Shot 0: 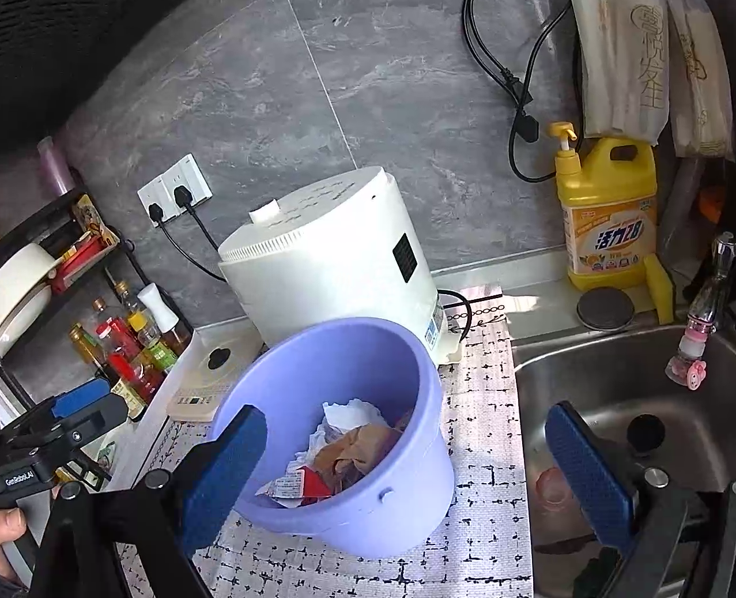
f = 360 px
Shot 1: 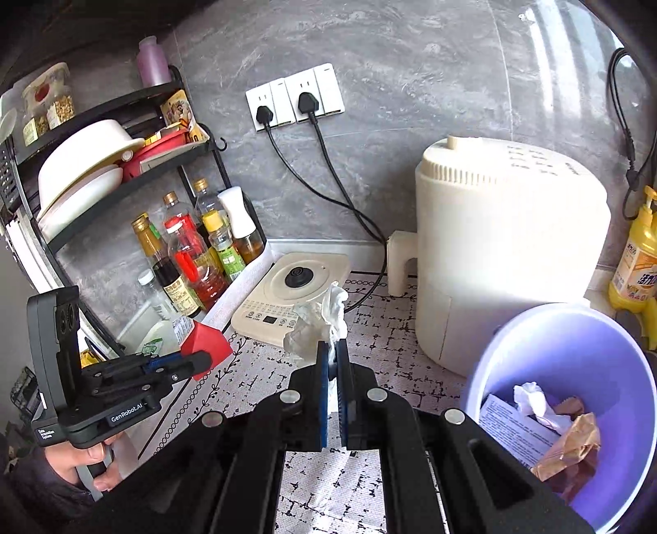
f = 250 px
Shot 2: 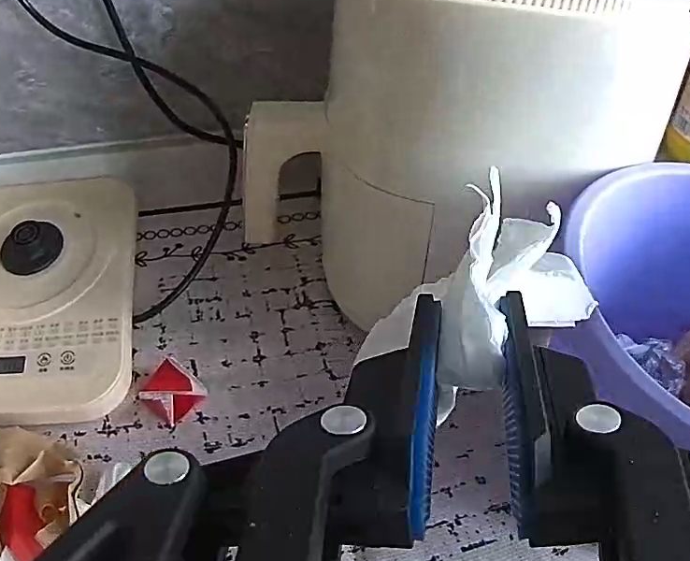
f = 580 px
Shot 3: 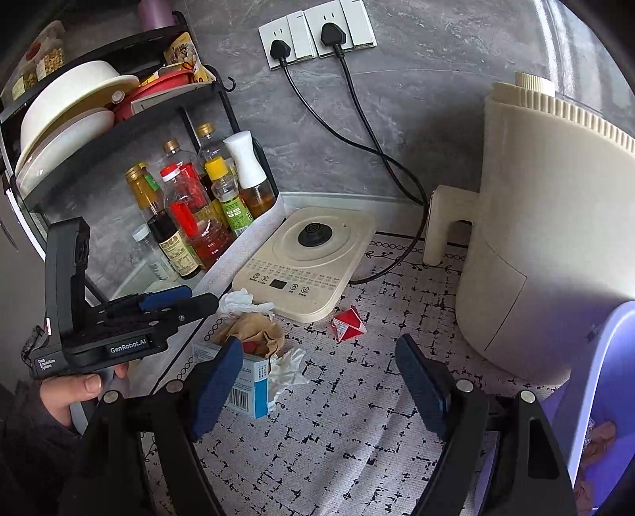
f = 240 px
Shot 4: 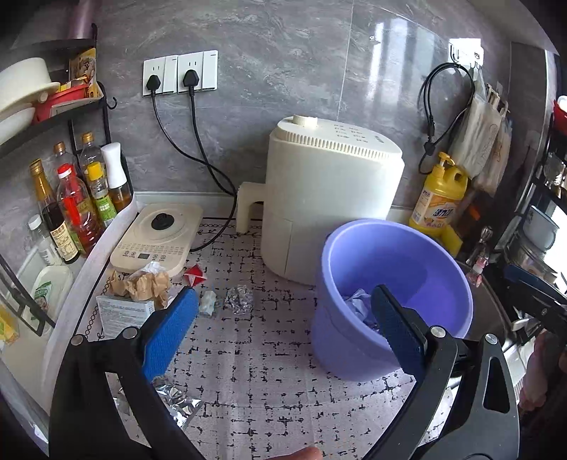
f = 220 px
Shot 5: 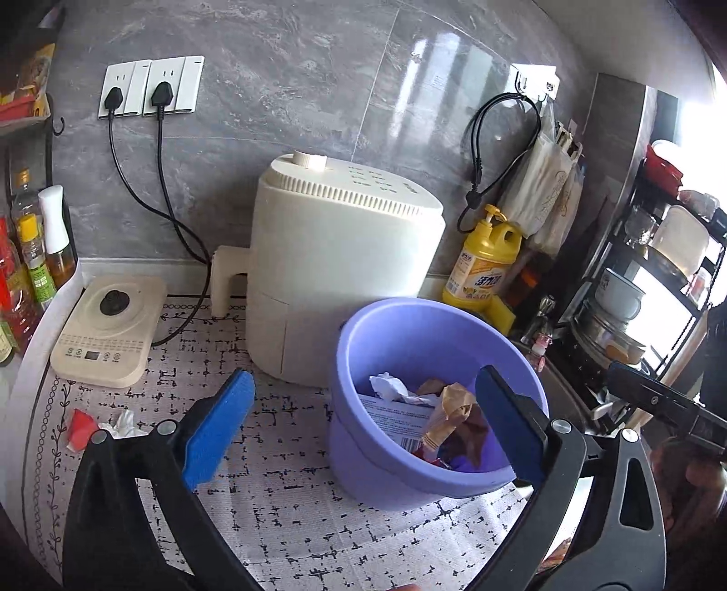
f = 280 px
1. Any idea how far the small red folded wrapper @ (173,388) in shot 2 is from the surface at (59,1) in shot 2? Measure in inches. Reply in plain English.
Measured in 3D, the distance from the small red folded wrapper @ (173,388) in shot 2 to the surface at (59,1) in shot 2 is 11.5 inches.
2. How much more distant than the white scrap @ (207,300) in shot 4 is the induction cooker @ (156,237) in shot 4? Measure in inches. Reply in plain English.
The depth gap between the white scrap @ (207,300) in shot 4 and the farther induction cooker @ (156,237) in shot 4 is 3.6 inches.
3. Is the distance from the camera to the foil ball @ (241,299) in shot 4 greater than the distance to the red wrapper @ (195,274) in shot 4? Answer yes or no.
No.
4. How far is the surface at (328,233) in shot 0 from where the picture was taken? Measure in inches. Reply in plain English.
The distance from the camera to the surface at (328,233) in shot 0 comes out to 12.1 inches.
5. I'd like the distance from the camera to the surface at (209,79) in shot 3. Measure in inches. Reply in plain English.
The depth of the surface at (209,79) in shot 3 is 12.3 inches.
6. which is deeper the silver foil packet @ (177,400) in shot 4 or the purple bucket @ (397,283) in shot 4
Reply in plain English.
Between the silver foil packet @ (177,400) in shot 4 and the purple bucket @ (397,283) in shot 4, the greater distance from the camera belongs to the purple bucket.
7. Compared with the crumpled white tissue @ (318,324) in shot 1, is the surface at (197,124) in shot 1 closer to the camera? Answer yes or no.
No.
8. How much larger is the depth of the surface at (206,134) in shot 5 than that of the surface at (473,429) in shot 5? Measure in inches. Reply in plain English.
With the surface at (473,429) in shot 5 set to zero depth, the surface at (206,134) in shot 5 sits at 2.9 inches.
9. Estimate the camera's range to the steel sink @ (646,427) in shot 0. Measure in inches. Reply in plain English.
The steel sink @ (646,427) in shot 0 appears at a camera distance of 13.8 inches.
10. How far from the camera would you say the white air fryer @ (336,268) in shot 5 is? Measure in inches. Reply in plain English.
From the lens, the white air fryer @ (336,268) in shot 5 is about 9.8 inches away.
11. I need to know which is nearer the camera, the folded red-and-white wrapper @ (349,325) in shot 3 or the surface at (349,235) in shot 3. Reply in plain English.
Checking the folded red-and-white wrapper @ (349,325) in shot 3 against the surface at (349,235) in shot 3, the one with less depth is the folded red-and-white wrapper @ (349,325) in shot 3.
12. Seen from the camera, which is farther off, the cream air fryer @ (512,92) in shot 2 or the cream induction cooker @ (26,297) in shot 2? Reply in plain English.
Of the cream air fryer @ (512,92) in shot 2 and the cream induction cooker @ (26,297) in shot 2, the one with the larger depth is the cream induction cooker.
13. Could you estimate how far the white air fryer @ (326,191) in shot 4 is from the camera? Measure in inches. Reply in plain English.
The photo places the white air fryer @ (326,191) in shot 4 at a depth of 10.5 inches.
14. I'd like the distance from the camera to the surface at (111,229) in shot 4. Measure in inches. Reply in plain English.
Looking through the camera, the surface at (111,229) in shot 4 is about 15.4 inches away.
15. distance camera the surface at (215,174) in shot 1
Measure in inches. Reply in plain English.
The distance from the camera to the surface at (215,174) in shot 1 is 19.6 inches.
